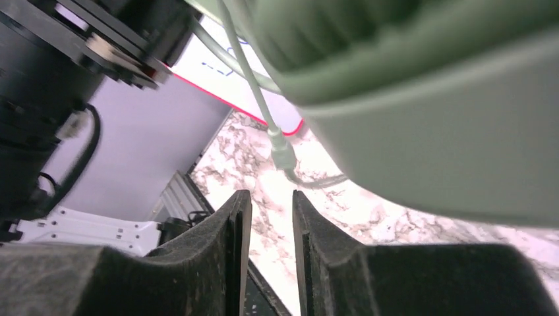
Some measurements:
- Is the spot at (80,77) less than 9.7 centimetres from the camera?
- no
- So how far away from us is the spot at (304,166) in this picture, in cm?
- Somewhere near 56.1 centimetres.
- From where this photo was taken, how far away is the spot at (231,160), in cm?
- 70.8 centimetres or so.
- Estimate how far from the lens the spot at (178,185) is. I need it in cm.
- It's roughly 80.9 centimetres from the lens.
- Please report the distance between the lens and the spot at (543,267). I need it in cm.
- Roughly 31.1 centimetres.
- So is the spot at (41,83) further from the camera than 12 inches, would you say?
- no
